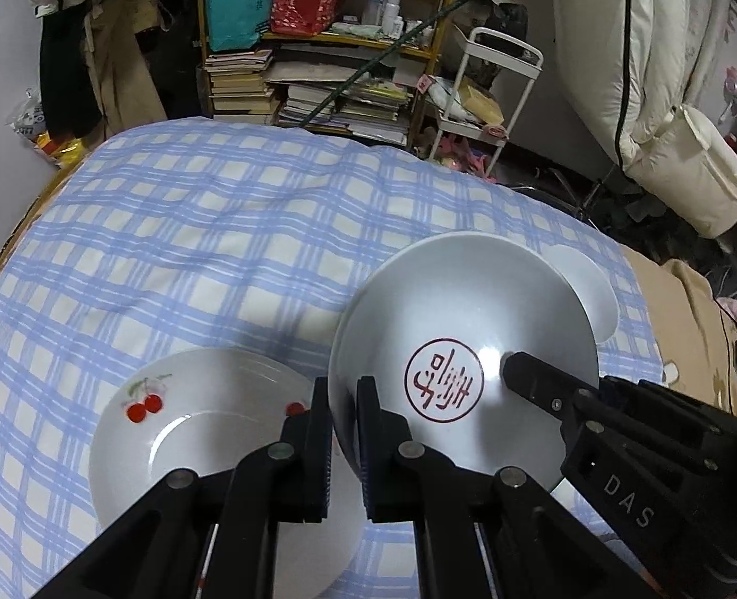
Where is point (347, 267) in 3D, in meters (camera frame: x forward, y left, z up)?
(0.293, 0.019, 0.029)

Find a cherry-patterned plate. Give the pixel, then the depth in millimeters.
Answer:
(180, 435), 187 millimeters

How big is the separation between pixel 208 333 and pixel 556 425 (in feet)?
0.793

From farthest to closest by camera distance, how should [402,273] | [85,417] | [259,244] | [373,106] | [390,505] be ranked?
[373,106] → [259,244] → [85,417] → [402,273] → [390,505]

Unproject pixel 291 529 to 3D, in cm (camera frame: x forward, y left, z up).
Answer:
(17.7, 4.9, -15.5)

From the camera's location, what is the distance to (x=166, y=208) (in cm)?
29.1

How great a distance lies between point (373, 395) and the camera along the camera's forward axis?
10.7cm

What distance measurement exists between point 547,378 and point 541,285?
1.62 inches

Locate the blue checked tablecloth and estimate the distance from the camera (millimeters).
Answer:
(202, 255), 269 millimeters

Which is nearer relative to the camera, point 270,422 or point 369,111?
point 270,422

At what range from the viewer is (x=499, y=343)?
0.153m

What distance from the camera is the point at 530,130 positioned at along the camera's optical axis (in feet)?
3.698

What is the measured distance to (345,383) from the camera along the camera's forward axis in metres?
0.116

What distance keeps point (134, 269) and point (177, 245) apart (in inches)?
1.91

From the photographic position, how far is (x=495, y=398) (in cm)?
15.0

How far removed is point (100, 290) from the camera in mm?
227

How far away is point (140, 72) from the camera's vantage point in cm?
60.9

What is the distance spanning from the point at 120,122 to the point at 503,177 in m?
1.392

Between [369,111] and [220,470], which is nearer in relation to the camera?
[220,470]
